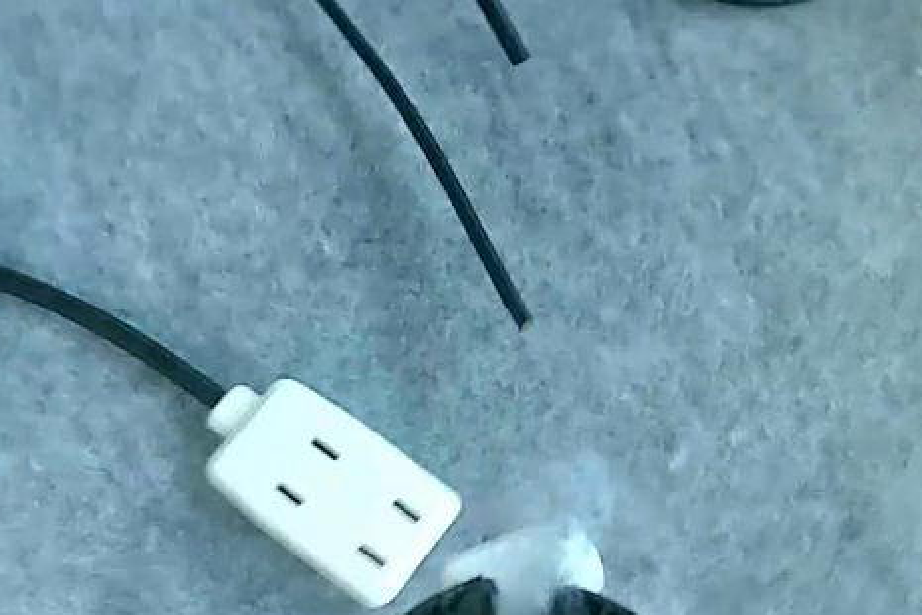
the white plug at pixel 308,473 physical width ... 3.0 cm
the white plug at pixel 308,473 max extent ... 5.6 cm
